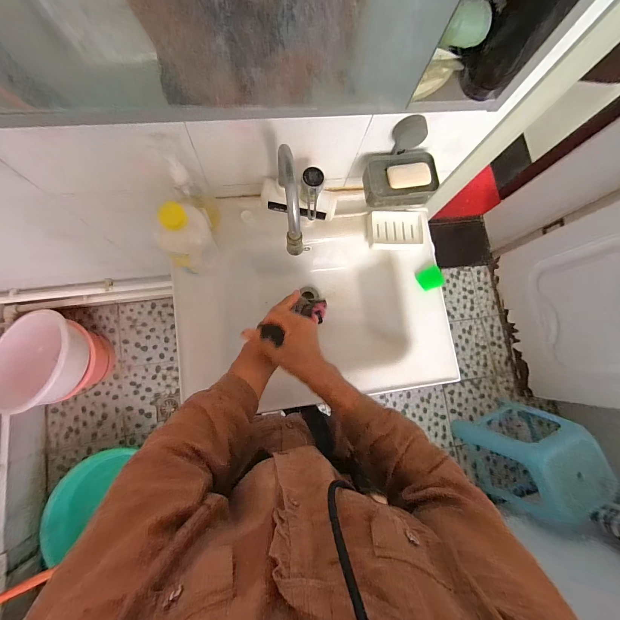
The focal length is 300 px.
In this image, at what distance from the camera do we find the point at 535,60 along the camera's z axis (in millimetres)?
295

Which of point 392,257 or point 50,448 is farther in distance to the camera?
point 50,448

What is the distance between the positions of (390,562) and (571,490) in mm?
1306

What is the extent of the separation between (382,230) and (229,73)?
0.508 m

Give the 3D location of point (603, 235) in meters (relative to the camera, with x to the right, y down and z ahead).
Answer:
(1.071, -0.272, 1.087)

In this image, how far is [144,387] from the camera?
1353 millimetres

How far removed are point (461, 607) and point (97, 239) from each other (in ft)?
3.147

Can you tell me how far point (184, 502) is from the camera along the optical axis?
0.964 feet

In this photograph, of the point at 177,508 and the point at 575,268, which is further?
the point at 575,268

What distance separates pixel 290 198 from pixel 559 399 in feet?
5.166

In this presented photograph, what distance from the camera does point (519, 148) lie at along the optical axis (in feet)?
6.123

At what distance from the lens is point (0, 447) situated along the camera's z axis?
1.032 m

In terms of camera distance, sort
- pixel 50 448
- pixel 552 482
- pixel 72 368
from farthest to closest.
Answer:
pixel 50 448 > pixel 552 482 > pixel 72 368

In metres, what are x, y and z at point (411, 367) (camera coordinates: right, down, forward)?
(0.224, 0.126, 0.658)

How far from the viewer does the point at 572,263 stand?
121.1cm

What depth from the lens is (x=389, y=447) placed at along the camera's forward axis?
1.281ft

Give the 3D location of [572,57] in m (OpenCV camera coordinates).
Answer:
(0.381, -0.367, 0.433)

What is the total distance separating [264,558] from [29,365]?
1.320 metres

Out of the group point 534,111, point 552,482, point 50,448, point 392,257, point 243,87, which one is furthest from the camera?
point 50,448

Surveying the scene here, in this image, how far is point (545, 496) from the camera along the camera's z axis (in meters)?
1.129

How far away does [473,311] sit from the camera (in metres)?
1.557

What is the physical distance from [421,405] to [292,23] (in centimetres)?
151.4
